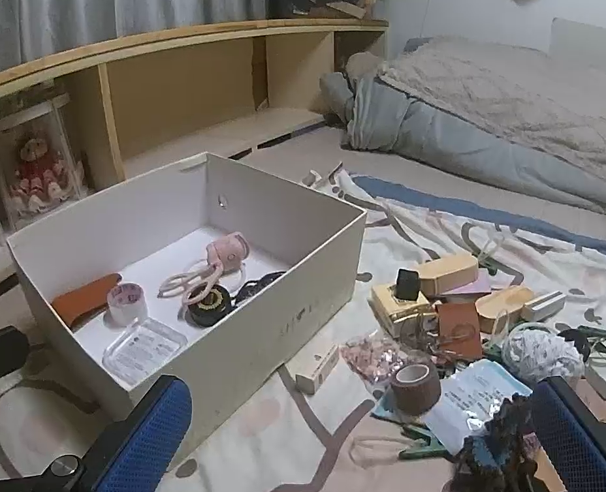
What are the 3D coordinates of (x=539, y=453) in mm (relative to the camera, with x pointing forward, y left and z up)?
(236, -173, -157)

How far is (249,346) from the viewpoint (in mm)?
311

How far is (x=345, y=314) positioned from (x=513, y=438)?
0.240m

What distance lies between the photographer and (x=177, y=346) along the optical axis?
38.4cm

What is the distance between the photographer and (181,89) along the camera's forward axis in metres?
0.965

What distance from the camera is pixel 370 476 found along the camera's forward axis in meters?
0.266

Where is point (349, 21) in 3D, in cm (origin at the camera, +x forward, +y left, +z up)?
(104.1, -11.4, 65.4)

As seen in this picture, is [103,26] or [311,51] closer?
[103,26]

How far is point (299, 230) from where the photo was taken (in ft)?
1.597

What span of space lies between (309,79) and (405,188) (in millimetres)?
586

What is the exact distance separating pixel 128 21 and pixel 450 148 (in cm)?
84.5

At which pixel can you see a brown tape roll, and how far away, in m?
(415, 389), 0.297 m

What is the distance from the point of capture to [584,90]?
0.755 metres

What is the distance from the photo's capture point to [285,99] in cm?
119.9

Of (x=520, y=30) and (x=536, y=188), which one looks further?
(x=520, y=30)

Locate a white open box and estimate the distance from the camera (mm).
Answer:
(294, 298), 346 mm

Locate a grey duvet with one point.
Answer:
[501,153]

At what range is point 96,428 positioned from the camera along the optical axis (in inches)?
11.57

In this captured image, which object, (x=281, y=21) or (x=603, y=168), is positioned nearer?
(x=603, y=168)

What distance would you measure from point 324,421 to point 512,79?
87.4 centimetres
